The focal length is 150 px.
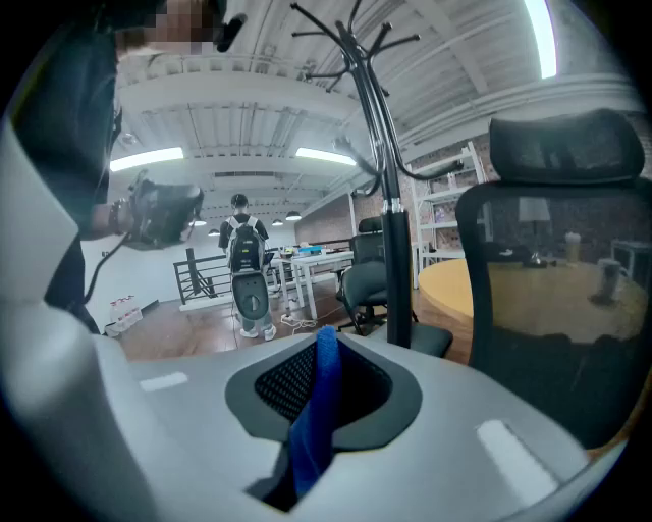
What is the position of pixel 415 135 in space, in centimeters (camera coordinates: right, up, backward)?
(148.3, 210.1, -198.0)

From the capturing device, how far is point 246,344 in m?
1.453

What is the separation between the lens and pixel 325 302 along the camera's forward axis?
232.2 cm

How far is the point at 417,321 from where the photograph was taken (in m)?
0.853

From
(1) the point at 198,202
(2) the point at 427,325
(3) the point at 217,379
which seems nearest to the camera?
(3) the point at 217,379

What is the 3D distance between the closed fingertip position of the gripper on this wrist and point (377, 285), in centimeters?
81.8

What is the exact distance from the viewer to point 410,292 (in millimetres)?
277

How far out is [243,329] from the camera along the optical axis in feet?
5.358

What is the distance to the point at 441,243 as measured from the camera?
2.190m

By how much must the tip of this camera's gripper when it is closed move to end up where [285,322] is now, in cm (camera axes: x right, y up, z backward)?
(-52.6, -75.9, -174.4)

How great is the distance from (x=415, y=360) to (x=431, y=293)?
0.503 meters

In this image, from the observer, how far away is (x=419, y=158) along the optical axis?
2270 mm

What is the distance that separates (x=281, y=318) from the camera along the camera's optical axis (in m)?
1.965

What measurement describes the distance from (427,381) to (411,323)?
11.51 inches

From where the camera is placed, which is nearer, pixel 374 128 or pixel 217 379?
pixel 217 379

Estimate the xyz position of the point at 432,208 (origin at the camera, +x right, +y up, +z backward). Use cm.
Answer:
(168.2, 81.2, -212.9)

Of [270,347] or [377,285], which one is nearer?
[270,347]

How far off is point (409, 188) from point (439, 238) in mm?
1090

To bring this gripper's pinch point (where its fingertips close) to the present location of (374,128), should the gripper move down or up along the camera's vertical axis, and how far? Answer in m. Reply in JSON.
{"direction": "up", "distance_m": 0.308}

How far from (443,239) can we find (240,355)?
2867mm

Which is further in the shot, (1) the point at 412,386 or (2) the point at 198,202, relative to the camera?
(2) the point at 198,202

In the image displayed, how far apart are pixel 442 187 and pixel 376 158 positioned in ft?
8.627

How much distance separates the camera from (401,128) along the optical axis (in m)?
2.145

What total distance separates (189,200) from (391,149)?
0.359 m

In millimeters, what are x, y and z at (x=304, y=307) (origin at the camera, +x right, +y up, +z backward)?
(-349, -722, -2230)

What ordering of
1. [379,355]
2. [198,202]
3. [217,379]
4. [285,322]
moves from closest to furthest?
[217,379] → [379,355] → [198,202] → [285,322]

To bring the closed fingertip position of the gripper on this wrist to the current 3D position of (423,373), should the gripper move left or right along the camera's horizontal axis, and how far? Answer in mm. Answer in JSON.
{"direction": "right", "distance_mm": 48}
